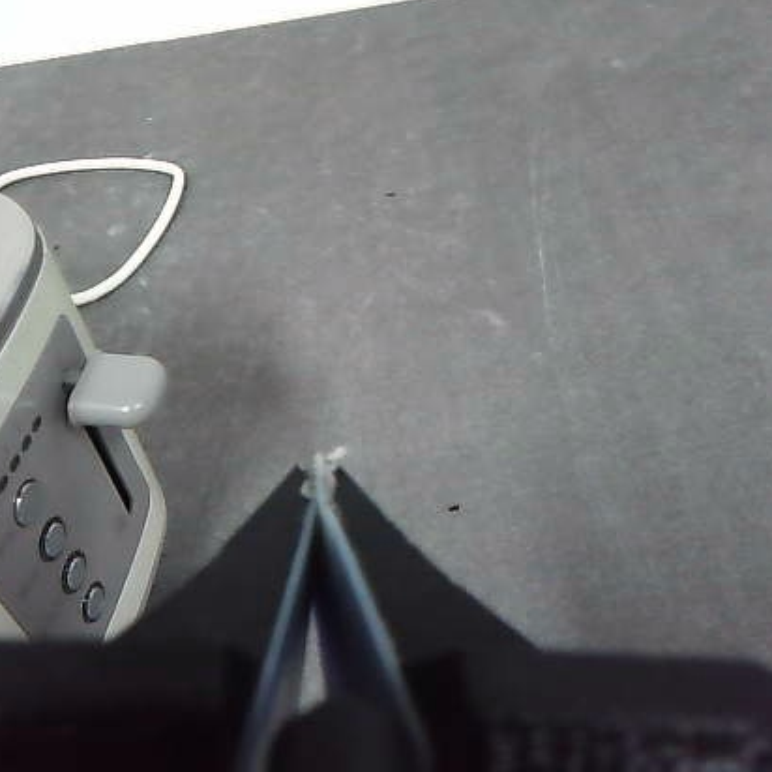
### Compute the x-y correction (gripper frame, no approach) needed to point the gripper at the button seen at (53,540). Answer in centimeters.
left 9.0, then down 9.4

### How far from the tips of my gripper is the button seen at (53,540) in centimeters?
17.3

